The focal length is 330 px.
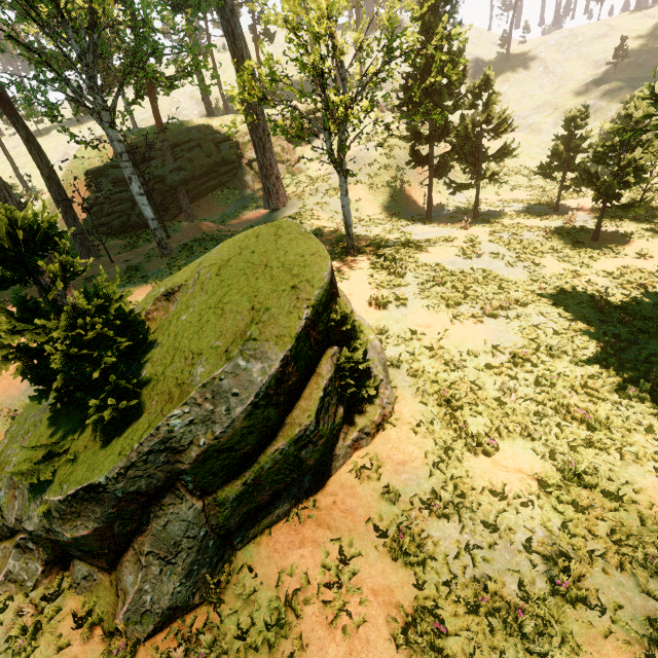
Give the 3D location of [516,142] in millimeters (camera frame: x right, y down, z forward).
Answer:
(19872, -19763, 34844)

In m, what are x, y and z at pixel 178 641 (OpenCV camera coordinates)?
(-2.64, 5.48, 5.77)

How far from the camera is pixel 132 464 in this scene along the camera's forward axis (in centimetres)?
507

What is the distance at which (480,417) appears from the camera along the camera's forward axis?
877 centimetres

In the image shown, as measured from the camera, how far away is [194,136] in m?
30.4

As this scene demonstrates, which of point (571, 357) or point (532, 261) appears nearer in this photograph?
point (571, 357)

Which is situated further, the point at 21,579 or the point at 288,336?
the point at 21,579

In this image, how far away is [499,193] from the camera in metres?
29.4

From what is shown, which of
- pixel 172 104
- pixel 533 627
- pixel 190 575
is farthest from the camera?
pixel 172 104

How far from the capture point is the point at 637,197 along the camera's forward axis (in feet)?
75.0

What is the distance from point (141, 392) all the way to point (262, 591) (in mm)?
4265

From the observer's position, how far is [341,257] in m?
15.2

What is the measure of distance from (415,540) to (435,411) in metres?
3.40

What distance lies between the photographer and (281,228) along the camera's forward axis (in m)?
7.86

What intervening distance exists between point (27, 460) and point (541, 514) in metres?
10.3

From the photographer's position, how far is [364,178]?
2761 cm

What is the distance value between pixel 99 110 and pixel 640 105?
85.1ft

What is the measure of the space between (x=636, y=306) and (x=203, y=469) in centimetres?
1624

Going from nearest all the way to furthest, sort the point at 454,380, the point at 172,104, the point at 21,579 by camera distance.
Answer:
the point at 21,579
the point at 454,380
the point at 172,104

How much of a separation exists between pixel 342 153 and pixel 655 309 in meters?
13.4

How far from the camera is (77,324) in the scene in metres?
5.04

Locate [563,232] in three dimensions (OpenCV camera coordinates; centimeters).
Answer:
(1340, -548, 1877)

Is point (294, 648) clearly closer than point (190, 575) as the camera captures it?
Yes
